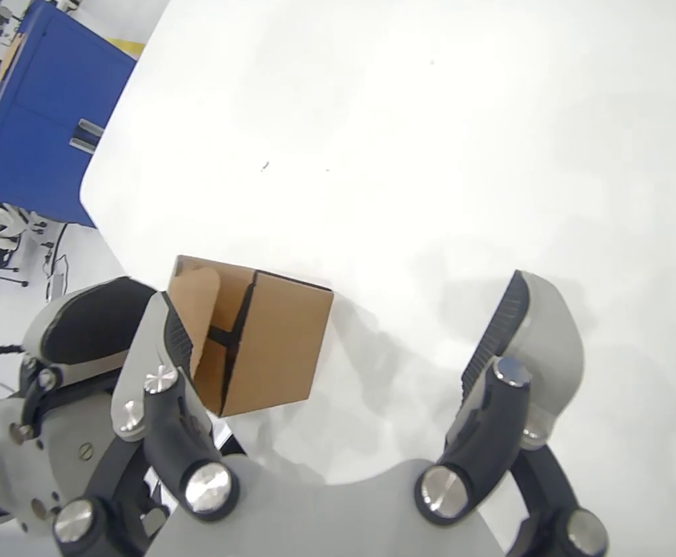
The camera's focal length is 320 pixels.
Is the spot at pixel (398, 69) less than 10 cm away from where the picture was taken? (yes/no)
No
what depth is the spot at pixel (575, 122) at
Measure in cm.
18.3 cm
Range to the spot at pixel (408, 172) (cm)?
23.0 cm
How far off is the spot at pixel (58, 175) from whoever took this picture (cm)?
98.8 cm
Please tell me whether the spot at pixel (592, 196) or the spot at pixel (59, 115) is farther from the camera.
The spot at pixel (59, 115)
